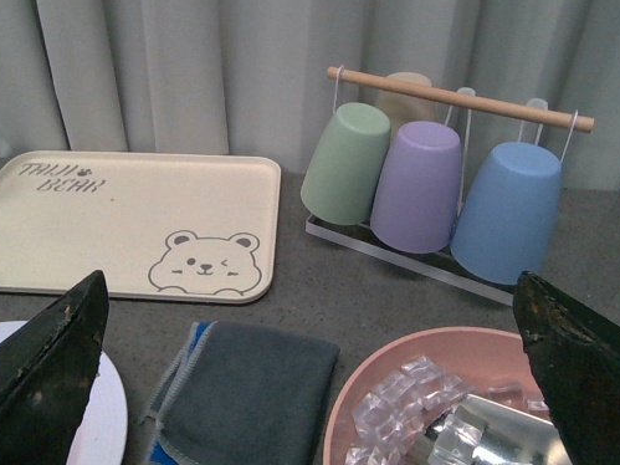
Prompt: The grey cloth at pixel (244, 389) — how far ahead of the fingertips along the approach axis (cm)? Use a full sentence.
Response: Projected onto the approach axis, the distance from the fingertips to the grey cloth at pixel (244, 389) comes to 16.5 centimeters.

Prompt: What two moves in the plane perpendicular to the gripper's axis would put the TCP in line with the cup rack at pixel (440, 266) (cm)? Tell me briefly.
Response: Shift 17.2 centimeters right and 26.0 centimeters down.

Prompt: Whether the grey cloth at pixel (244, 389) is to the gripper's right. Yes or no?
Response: No.

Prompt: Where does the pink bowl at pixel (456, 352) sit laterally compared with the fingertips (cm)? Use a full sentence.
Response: To be in line with the pink bowl at pixel (456, 352), the fingertips should slide 12.1 centimeters right.

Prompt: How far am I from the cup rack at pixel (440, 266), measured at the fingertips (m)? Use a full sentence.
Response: The distance separating the cup rack at pixel (440, 266) from the fingertips is 0.437 meters.

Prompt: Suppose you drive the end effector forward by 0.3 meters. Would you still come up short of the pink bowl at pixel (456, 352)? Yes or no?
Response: No.

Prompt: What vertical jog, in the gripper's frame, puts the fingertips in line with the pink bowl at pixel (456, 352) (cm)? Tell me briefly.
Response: It's 19.5 centimeters down in the gripper's frame.

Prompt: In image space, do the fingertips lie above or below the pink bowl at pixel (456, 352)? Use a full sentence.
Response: The fingertips appear above the pink bowl at pixel (456, 352) in the shot.

